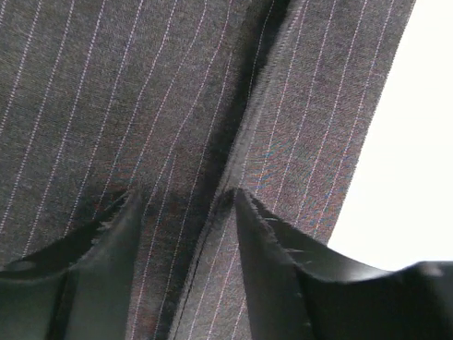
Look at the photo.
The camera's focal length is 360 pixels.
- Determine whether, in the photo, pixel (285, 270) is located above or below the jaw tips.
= below
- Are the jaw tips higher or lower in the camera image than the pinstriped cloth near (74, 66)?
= lower
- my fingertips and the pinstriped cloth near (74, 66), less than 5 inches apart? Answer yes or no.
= yes
